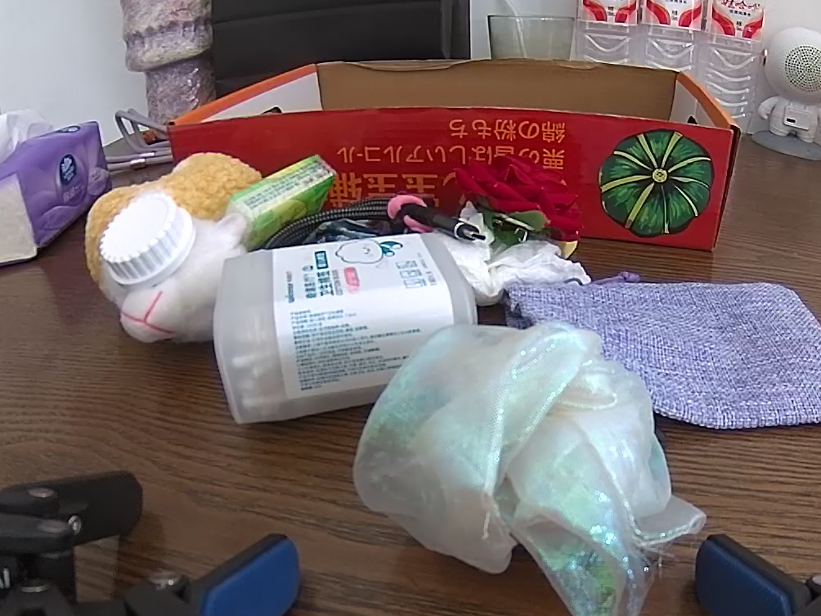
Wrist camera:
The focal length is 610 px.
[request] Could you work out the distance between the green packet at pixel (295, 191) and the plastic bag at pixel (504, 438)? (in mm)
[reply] That's roughly 216 mm.
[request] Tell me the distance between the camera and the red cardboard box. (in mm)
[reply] Somewhere near 276 mm.
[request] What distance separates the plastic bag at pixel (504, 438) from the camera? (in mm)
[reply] Maybe 109 mm.
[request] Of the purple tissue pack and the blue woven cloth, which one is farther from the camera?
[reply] That's the purple tissue pack.
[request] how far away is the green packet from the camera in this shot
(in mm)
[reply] It's roughly 269 mm from the lens.
